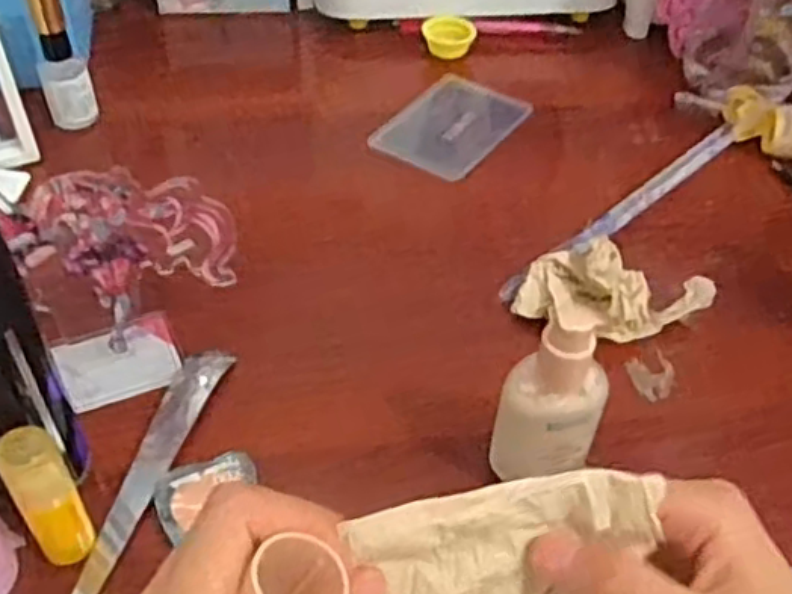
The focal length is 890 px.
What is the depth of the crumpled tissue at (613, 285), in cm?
46.7
